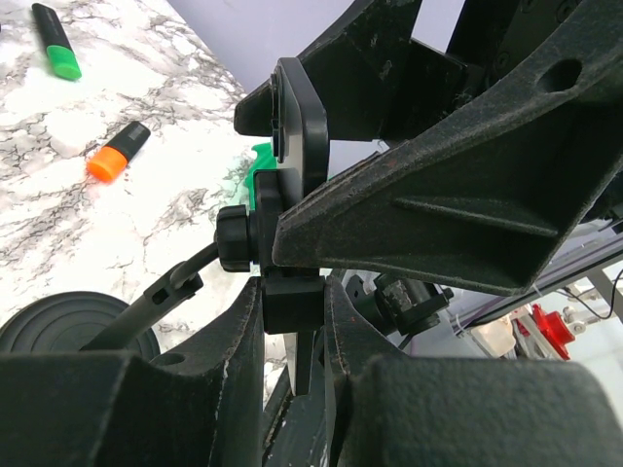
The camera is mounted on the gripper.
Left or right of the claw is the green marker seen at (61, 55)?
Answer: Left.
Tell me the along-axis distance from the gripper's tips to the green marker seen at (61, 55).
Answer: Approx. 32.9 cm.
